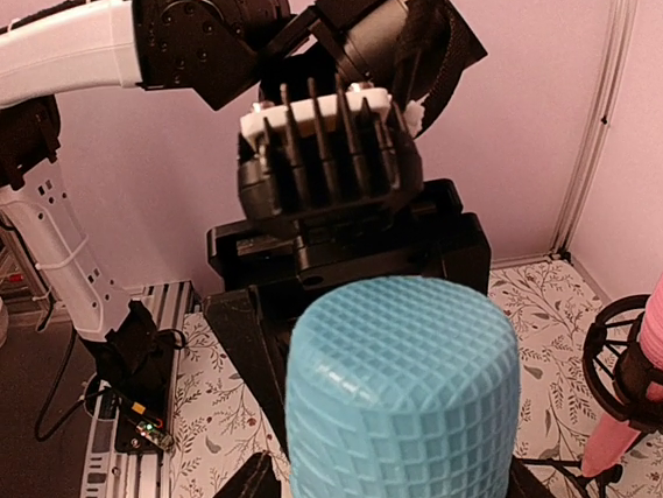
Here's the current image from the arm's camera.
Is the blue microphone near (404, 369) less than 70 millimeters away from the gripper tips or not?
Yep

